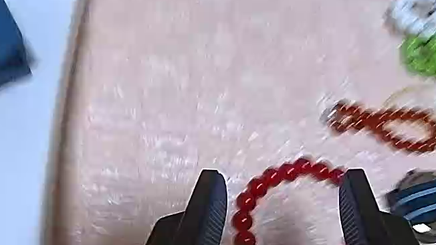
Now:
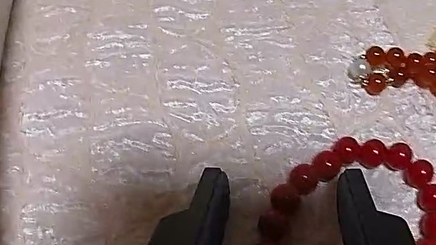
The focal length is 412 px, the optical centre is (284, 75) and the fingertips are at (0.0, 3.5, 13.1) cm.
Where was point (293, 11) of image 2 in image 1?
[290, 66]
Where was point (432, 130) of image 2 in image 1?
[374, 164]
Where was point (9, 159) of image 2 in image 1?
[76, 136]
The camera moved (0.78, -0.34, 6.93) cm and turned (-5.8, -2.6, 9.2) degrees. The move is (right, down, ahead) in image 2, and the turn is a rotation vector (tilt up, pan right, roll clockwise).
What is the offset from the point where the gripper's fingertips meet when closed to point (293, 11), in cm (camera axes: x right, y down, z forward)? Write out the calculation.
Same point in image 1: (290, 66)
Lens distortion: small
Without the rotation = (290, 66) rotated by (5.8, 2.6, -9.2) degrees = (304, 22)
Shift in x = 304 - 293 = 11 px
Pixels from centre = 304 - 284 = 20 px
Depth = (focal length * move right - pixels from centre * move ahead) / shift = (412 * 0.78 - 20 * 6.93) / 11 = (321.36 - 138.6) / 11 = 182.76 / 11 = 16.6 cm
Right of the camera = (x - centre x) * depth / focal length = (293 - 284) * 16.6 / 412 = 0.4 cm
Down from the camera = (y - centre y) * depth / focal length = (11 - 75) * 16.6 / 412 = -2.6 cm
From the fingertips = (right, down, depth) - fingertips = (0.4, -2.6, 16.6) - (0.0, 3.5, 13.1) = (0.4, -6.1, 3.5) cm
Is that point where the fingertips would close? no
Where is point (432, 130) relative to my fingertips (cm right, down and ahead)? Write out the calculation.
Same point in image 1: (374, 164)
Lens distortion: too large to triangulate
Depth ~ 14.7 cm
Right of the camera ~ 5.6 cm
Down from the camera ~ 2.0 cm
From the fingertips = (right, down, depth) - fingertips = (5.6, 2.0, 14.7) - (0.0, 3.5, 13.1) = (5.6, -1.5, 1.6) cm
Is that point where the fingertips would close? no
